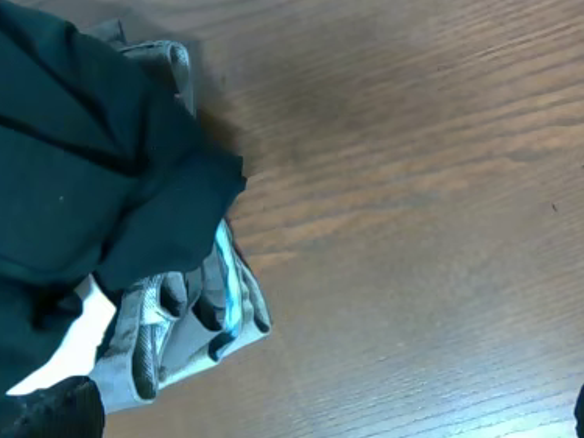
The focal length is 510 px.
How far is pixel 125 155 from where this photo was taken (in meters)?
0.28

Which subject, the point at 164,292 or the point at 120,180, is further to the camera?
the point at 164,292

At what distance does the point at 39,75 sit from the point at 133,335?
15.4 centimetres

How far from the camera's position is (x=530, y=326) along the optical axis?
0.33 m

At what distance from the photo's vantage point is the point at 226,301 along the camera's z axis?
1.159 feet

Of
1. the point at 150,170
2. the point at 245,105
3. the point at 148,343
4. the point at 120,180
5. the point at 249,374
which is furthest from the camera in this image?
the point at 245,105

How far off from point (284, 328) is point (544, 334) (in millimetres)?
181

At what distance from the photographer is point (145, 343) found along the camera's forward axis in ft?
1.08

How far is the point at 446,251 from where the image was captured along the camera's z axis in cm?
35.2

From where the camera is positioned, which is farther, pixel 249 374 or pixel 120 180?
pixel 249 374

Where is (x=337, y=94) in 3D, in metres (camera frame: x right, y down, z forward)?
(0.035, -0.095, 0.387)

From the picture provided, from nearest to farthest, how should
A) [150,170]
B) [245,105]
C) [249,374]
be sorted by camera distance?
[150,170]
[249,374]
[245,105]

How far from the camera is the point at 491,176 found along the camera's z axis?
35.3 cm

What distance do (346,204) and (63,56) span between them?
201 millimetres

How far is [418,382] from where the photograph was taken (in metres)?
0.34

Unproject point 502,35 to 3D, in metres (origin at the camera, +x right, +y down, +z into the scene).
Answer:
(0.158, -0.139, 0.367)

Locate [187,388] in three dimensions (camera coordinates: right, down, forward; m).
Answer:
(-0.075, 0.123, 0.375)

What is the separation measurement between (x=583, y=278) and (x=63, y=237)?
322mm

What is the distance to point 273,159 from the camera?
1.278ft

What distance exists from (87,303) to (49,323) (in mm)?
31

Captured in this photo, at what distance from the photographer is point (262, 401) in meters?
0.36

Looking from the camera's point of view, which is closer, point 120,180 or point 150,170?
point 120,180

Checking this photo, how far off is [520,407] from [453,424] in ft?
0.15
